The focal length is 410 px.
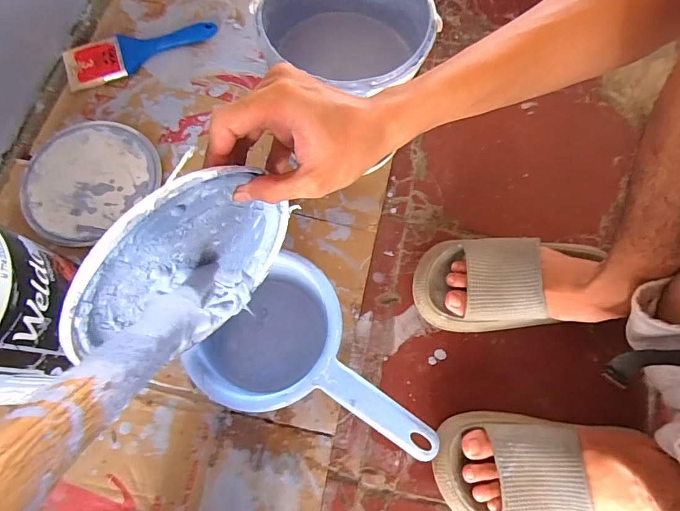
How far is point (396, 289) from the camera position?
1.691 ft

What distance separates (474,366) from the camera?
491 mm

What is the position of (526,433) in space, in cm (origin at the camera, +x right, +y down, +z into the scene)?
(19.2, 18.3, 42.0)

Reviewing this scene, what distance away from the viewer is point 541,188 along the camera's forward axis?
0.572 meters

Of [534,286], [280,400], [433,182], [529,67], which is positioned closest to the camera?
[529,67]

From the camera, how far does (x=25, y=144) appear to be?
56.2 centimetres

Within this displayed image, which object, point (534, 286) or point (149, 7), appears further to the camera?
point (149, 7)

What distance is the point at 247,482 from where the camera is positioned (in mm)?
441

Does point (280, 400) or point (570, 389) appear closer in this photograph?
point (280, 400)

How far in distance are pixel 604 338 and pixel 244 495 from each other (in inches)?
17.84

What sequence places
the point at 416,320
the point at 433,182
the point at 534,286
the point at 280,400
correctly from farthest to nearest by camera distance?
the point at 433,182 → the point at 416,320 → the point at 534,286 → the point at 280,400

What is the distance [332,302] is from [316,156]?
0.547 feet

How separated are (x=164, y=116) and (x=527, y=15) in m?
0.474

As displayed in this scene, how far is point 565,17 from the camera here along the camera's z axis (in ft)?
0.909

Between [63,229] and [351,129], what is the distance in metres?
0.439

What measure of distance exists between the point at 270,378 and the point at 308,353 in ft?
0.160

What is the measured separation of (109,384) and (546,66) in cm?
32.2

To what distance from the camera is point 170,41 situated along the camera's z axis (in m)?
0.599

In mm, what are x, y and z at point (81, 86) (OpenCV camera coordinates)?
(-368, -240, 582)

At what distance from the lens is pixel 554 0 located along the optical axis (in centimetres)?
28.5

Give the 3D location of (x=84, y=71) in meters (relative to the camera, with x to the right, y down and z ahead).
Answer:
(-0.363, -0.262, 0.581)

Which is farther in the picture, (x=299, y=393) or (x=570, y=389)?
(x=570, y=389)

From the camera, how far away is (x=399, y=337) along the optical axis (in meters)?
0.498
